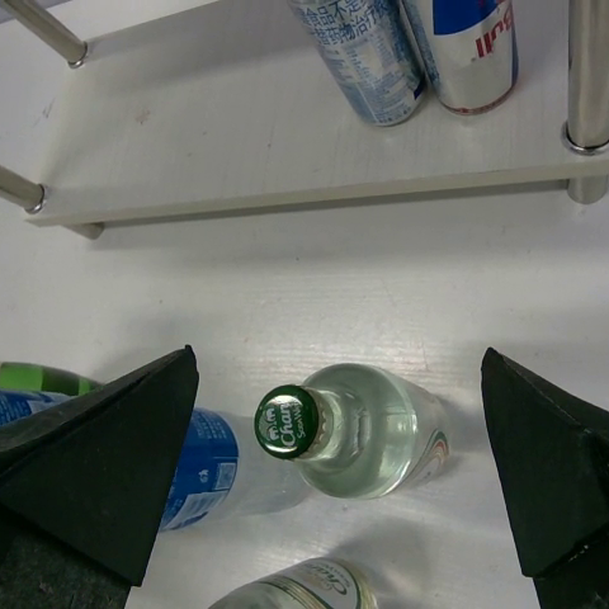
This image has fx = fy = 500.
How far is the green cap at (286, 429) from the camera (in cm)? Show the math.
Physical size ~ 2.6 cm
Edges: (286, 386), (286, 458)
Size in pixels = 458 - 386 = 72 px
Distance = focal length * physical size / size in pixels = 500 * 2.6 / 72 = 18.1 cm
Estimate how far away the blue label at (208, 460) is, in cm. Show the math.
Physical size ~ 5.5 cm
Edges: (190, 525), (221, 418)
Size in pixels = sqrt((221 - 190)**2 + (525 - 418)**2) = 111 px
Distance = focal length * physical size / size in pixels = 500 * 5.5 / 111 = 24.8 cm
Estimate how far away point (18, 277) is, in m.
0.54
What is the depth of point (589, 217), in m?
0.33
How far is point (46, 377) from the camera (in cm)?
35.9
